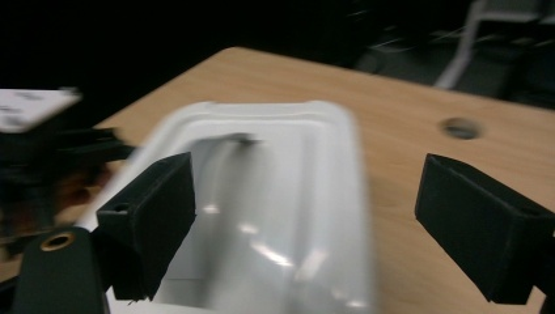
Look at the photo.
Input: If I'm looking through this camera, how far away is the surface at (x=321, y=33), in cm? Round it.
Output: 147 cm
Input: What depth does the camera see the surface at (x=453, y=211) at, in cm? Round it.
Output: 8 cm
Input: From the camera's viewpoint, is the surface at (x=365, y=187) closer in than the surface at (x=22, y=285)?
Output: No
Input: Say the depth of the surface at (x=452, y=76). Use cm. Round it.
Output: 156 cm
